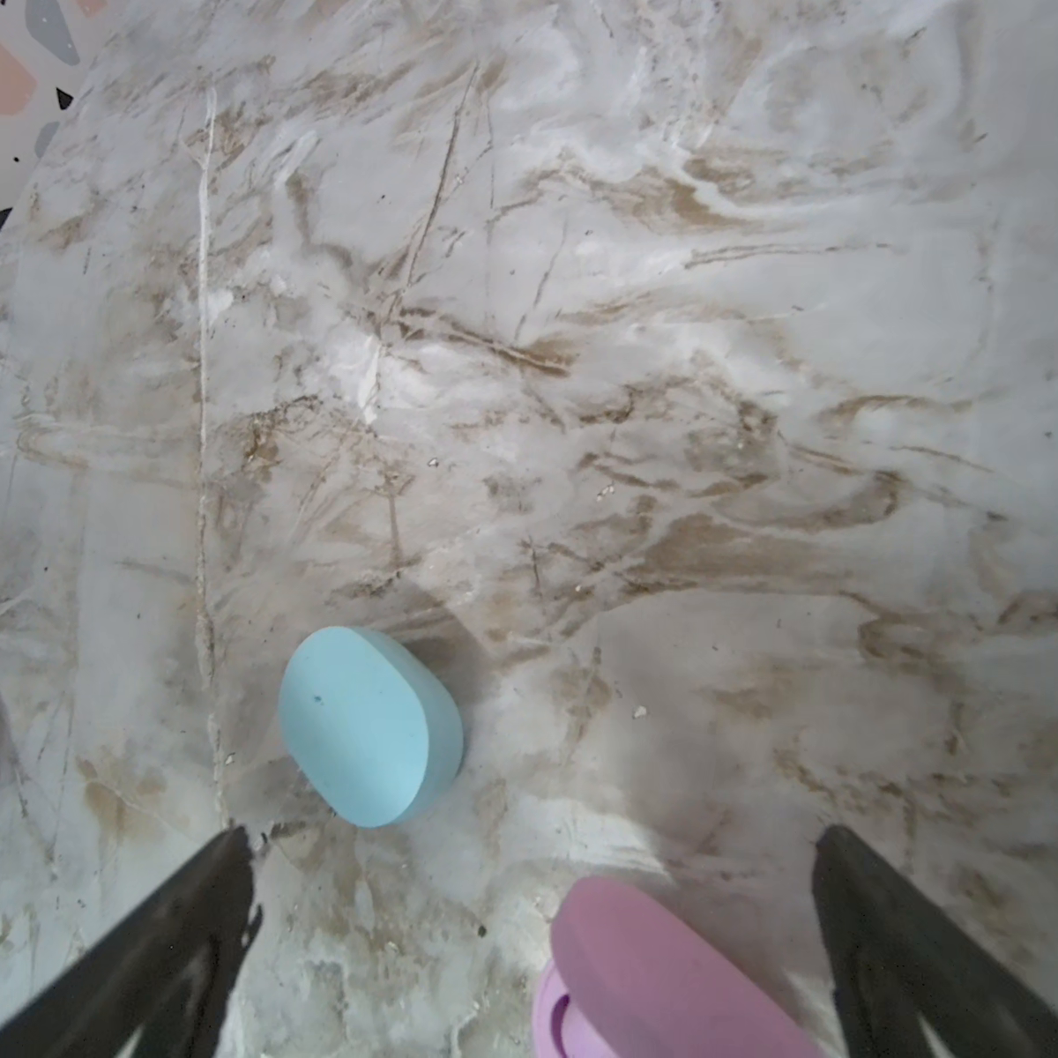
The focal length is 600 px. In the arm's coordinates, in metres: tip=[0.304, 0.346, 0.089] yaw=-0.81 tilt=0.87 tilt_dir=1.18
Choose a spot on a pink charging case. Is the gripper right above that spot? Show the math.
Pink charging case: at (644, 994)
Going straight down, the gripper lands at: (642, 806)
Gap right in the picture ≈ 0.011 m
Gap up in the picture ≈ -0.022 m
Picture right, in the arm's axes = (cos(yaw), sin(yaw)) = (cos(-0.81), sin(-0.81)) = (0.689, -0.724)
Picture up, in the arm's axes = (-sin(yaw), cos(yaw)) = (0.724, 0.689)
Move = gap right × picture right + gap up × picture up = 0.011 × (0.689, -0.724) + (-0.022) × (0.724, 0.689) = (-0.008, -0.023) m
Target = tip + move = (0.304, 0.346) + (-0.008, -0.023) = (0.296, 0.323) m
Length of the move = √((-0.008)² + (-0.023)²) = 0.024 m
Lined up (within 0.02 m)? 0.024 ≥ 0.02, so no
